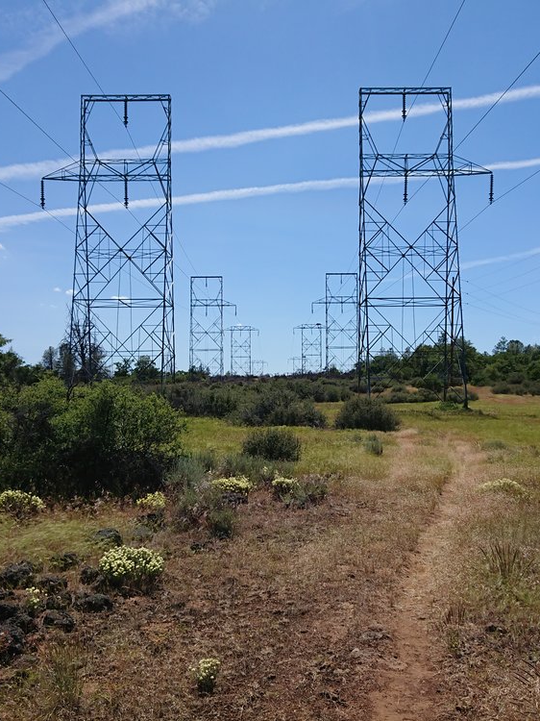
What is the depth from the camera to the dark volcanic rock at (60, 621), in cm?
601.8
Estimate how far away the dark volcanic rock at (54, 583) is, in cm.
694.9
